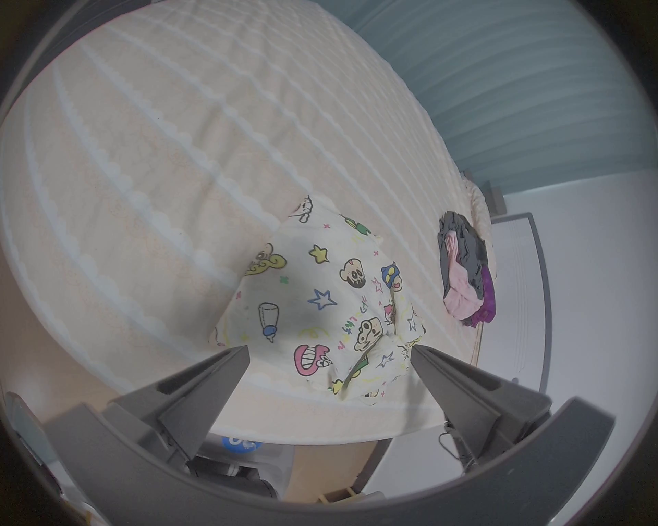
> what depth is point column 202, row 348 at
13.3 cm.
> Is point column 219, row 254 nearer the camera than point column 349, row 145 is? (Y/N)
Y.
> Depth difference? point column 397, row 170 vs. point column 298, row 324.
21.6 cm.
